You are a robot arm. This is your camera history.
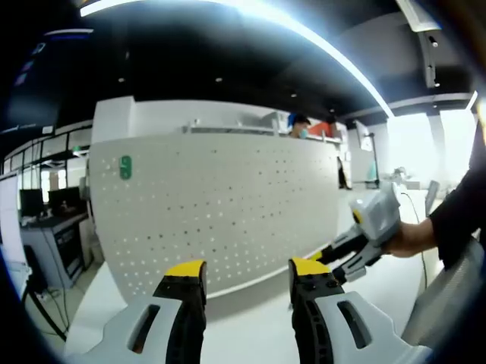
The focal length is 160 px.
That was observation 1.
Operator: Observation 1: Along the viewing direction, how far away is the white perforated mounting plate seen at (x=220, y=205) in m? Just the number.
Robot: 0.32
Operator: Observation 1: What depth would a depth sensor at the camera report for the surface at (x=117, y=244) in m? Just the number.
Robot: 0.22
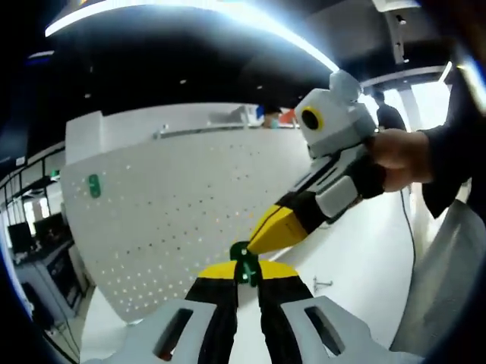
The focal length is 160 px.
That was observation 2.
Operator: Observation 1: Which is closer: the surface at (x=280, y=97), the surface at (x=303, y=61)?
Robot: surface at (x=303, y=61)
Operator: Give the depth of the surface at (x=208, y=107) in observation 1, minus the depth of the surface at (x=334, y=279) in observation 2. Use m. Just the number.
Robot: 2.35
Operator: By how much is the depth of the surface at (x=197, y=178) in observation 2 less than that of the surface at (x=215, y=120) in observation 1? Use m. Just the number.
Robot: 2.36
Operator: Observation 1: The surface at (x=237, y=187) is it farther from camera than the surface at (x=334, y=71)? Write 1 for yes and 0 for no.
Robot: 0
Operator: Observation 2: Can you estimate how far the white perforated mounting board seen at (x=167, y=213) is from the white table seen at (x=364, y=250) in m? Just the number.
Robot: 0.48
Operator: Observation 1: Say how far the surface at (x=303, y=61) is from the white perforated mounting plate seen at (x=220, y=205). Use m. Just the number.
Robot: 2.83
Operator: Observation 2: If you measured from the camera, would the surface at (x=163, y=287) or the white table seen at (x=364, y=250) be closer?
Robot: surface at (x=163, y=287)
